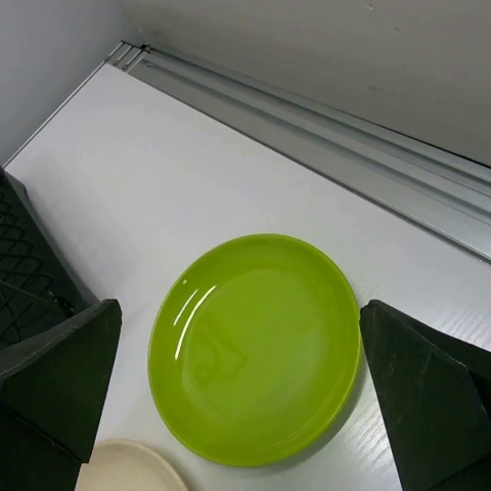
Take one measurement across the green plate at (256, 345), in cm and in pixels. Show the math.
True size ~ 14.8 cm
Opposite edges: (254, 235), (254, 464)
Size in the image = 464 - 235 = 229 px
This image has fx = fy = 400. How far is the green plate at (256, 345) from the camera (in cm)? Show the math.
Distance from the camera = focal length * true size / size in the image = 400 * 14.8 / 229 = 25.9 cm
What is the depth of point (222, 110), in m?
0.41
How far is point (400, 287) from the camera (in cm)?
24.5
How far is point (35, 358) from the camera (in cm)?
9.0
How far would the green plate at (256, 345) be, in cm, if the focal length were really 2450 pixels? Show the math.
Distance from the camera = focal length * true size / size in the image = 2450 * 14.8 / 229 = 158.3 cm
